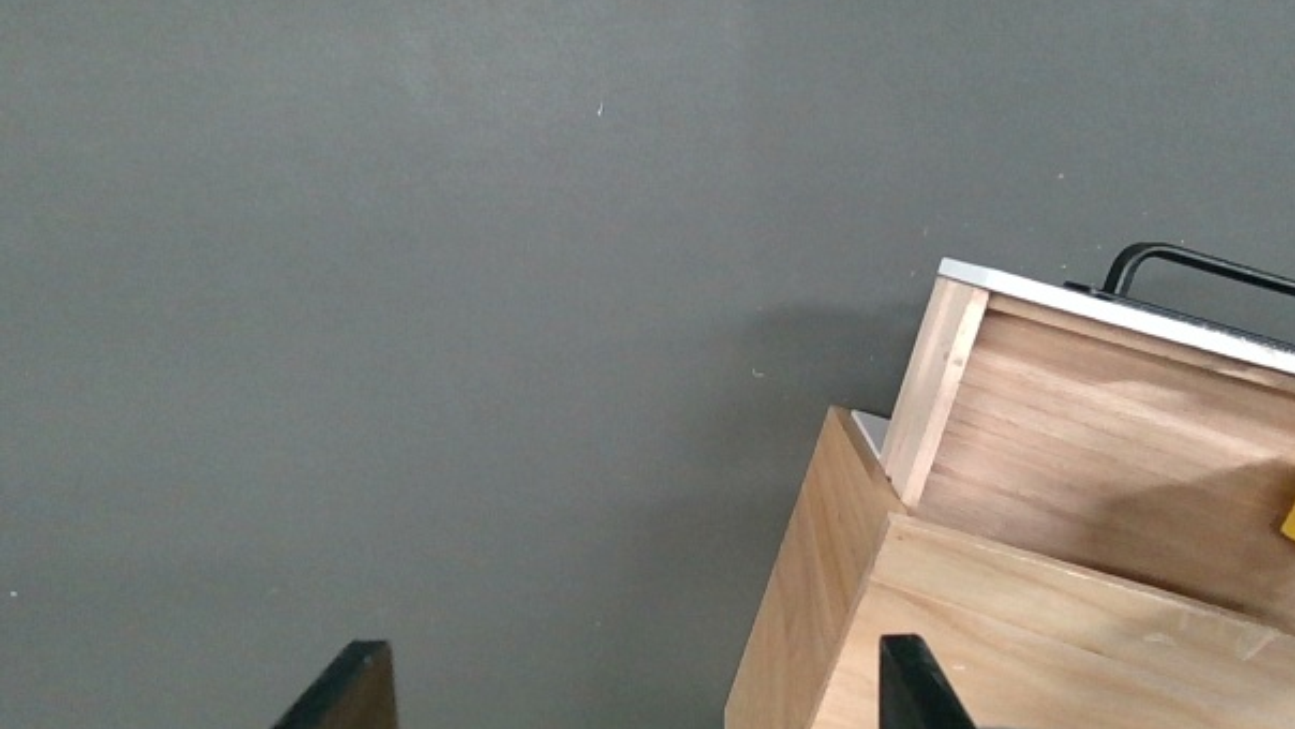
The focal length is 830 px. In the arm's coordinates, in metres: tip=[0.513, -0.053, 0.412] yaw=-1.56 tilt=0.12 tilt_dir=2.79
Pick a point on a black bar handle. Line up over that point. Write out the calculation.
Black bar handle: at (1126, 262)
Where the gripper would land: (702, 350)
Gap right in the image ≈ 0.217 m
Gap up in the image ≈ 0.064 m
Image right, in the arm's axes = (cos(yaw), sin(yaw)) = (cos(-1.56), sin(-1.56)) = (0.011, -1.000)
Image up, in the arm's axes = (-sin(yaw), cos(yaw)) = (1.000, 0.011)
Move = gap right · image right + gap up · image up = 0.217 · (0.011, -1.000) + 0.064 · (1.000, 0.011) = (0.066, -0.216) m
Goal = tip + move = (0.513, -0.053) + (0.066, -0.216) = (0.579, -0.269) m
Distance to move = √(0.066² + (-0.216)²) = 0.226 m
Lined up before moving (within 0.02 m)? 0.226 ≥ 0.02, so no
